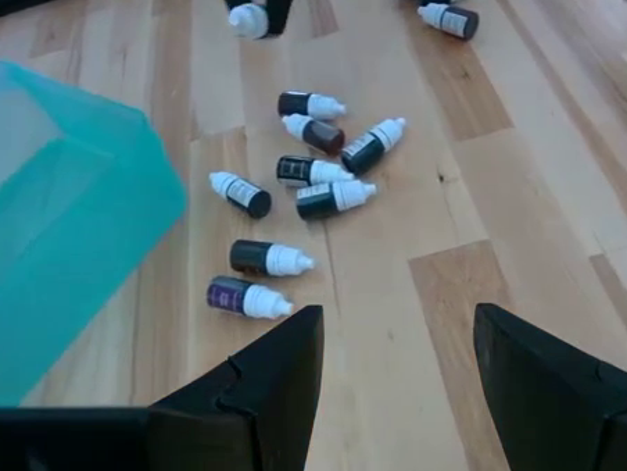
Prompt: Swiping the small bottle @ [233, 188] toward the gripper: right or left, from the camera's view?
(a) right
(b) left
Response: a

Prompt: Gripper's trailing side when heading for the small bottle @ [233, 188], camera view: right or left?
(a) right
(b) left
Response: a

